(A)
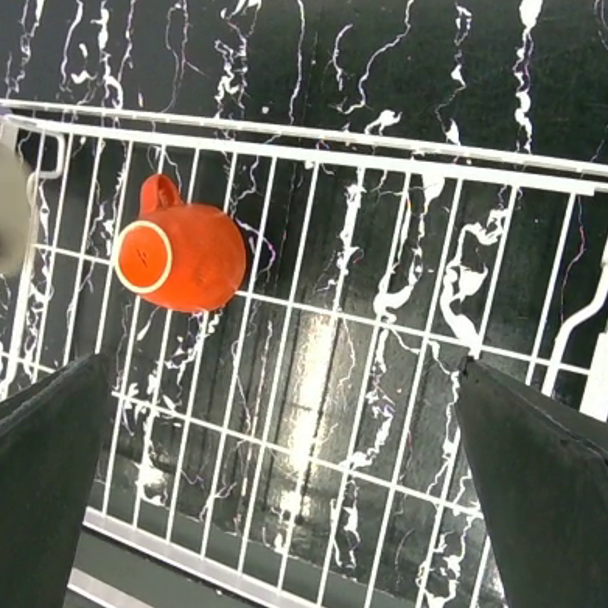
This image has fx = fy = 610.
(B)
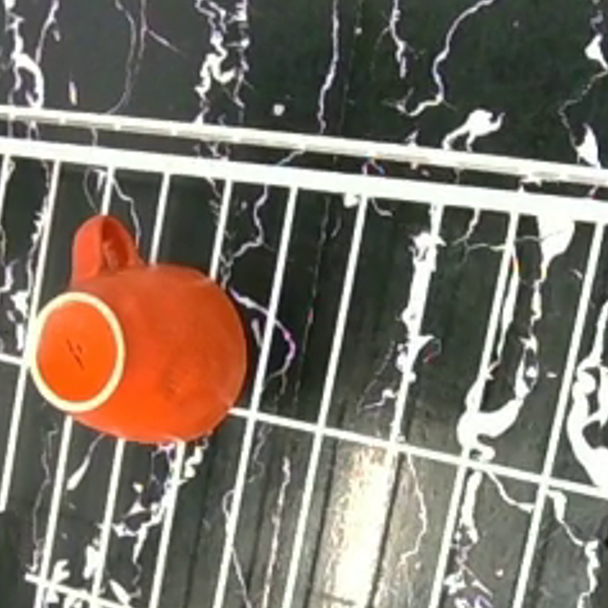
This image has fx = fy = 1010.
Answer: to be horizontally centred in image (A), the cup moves right.
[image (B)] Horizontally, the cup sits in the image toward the left.
